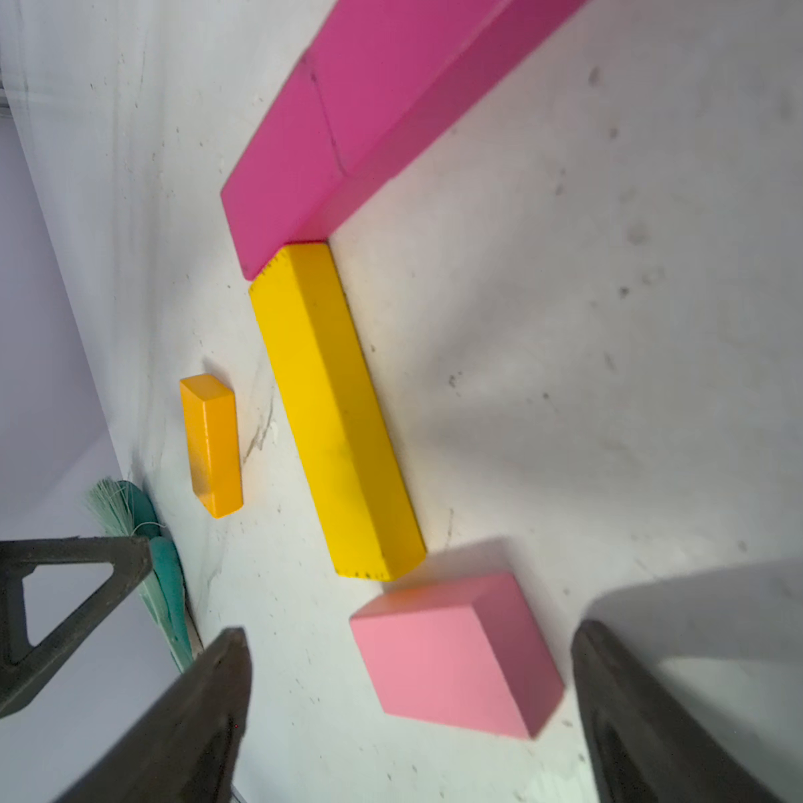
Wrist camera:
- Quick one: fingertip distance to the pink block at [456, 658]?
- The pink block at [456, 658] is 0.021 m away.
